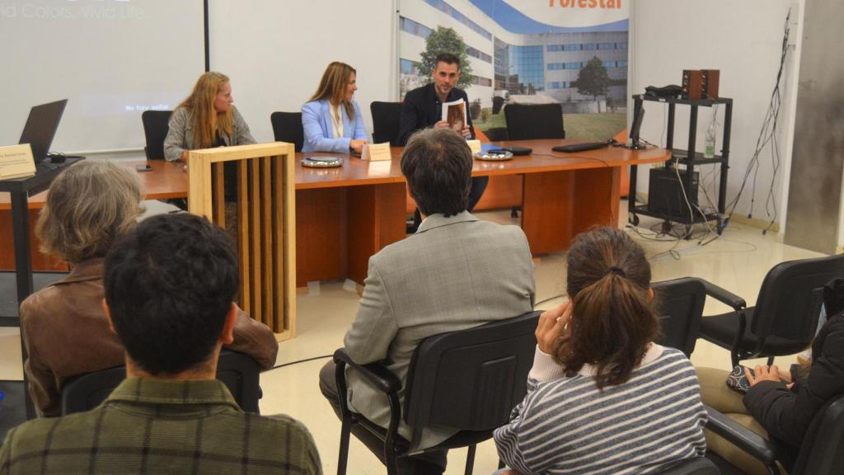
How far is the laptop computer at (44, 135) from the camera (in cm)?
300.5
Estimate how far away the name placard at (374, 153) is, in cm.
470.7
